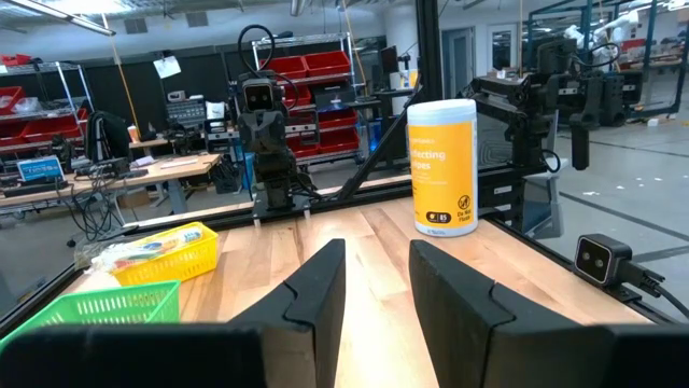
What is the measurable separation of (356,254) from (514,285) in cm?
22.9

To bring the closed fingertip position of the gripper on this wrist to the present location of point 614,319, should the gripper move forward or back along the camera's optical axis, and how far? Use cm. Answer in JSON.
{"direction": "forward", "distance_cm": 23.6}

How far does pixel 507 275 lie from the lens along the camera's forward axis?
17.45 inches

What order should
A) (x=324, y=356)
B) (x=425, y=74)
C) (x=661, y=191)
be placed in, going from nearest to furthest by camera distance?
(x=324, y=356)
(x=425, y=74)
(x=661, y=191)

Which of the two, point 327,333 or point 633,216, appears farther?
point 633,216

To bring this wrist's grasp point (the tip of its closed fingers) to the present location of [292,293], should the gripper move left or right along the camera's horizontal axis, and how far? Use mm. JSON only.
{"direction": "left", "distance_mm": 21}

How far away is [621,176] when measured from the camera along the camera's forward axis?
3.15 meters

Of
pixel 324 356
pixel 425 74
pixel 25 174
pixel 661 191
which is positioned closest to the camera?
pixel 324 356

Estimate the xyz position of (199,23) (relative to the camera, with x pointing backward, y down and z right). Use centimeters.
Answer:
(-435.2, -218.7, -185.9)

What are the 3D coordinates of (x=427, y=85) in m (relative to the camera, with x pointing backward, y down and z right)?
(-0.717, -0.229, 0.166)

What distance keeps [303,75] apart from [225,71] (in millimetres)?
1086

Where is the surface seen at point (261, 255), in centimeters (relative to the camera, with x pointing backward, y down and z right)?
(-59.3, 10.0, -14.7)

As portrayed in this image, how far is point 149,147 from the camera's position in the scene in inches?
140.64

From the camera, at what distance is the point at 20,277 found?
2705mm

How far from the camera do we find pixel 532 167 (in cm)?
81.3

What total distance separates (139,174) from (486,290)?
91.77 inches

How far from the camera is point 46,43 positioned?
406.1 centimetres

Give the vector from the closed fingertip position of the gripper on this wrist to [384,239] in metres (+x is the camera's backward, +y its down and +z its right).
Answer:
(-0.481, 0.053, 0.053)

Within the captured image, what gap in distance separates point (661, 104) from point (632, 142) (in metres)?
0.73

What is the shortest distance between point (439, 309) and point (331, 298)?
0.98 inches

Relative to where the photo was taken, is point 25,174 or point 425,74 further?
point 25,174

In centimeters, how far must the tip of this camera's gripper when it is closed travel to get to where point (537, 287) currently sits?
38.1

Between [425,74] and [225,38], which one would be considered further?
[225,38]

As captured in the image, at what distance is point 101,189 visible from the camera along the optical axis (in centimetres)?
187.8

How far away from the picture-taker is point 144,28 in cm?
423.5

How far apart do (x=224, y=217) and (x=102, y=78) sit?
4382 millimetres

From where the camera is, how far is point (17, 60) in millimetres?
3831
